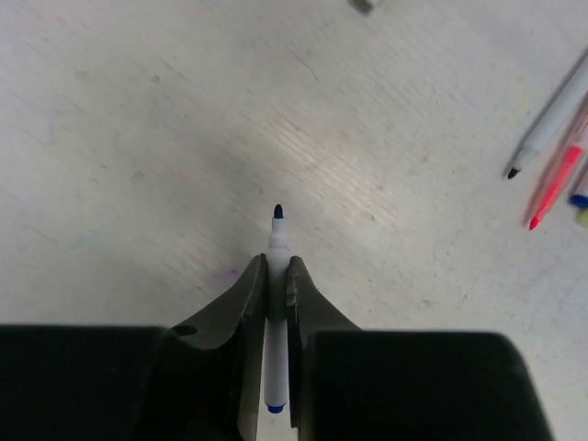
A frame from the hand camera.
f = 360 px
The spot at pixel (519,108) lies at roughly 18.0 cm from the camera.
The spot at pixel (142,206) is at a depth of 17.0 cm.
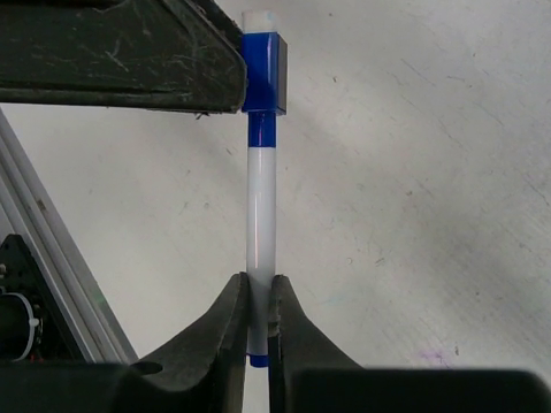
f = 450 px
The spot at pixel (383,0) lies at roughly 30.0 cm from the camera.
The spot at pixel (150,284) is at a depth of 37.0 cm.
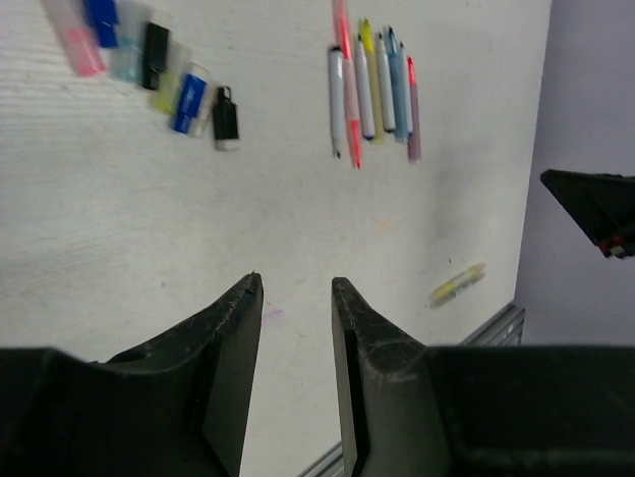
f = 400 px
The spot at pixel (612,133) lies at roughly 64.0 cm from the camera.
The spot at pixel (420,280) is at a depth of 50.0 cm.
